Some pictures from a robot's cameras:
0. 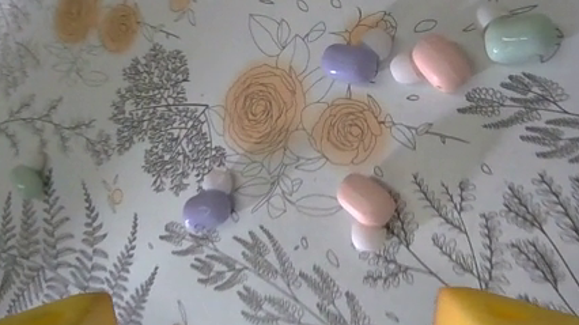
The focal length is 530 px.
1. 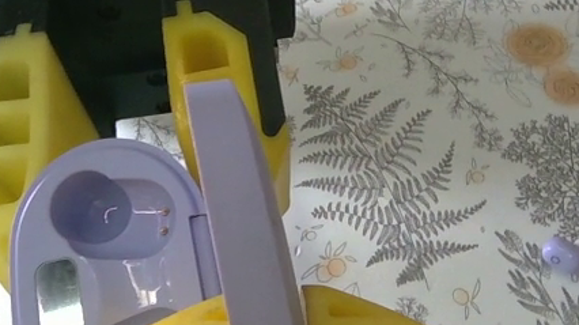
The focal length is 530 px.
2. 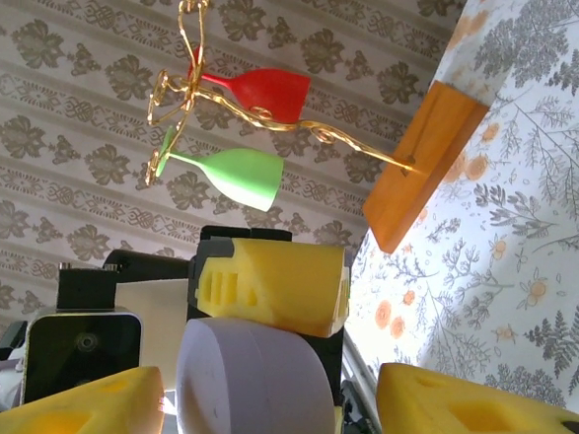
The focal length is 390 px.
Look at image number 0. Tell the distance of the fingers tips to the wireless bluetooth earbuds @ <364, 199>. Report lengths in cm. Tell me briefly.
Estimated at 9.6 centimeters.
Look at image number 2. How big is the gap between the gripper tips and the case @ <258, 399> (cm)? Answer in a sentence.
The gap is 2.1 centimeters.
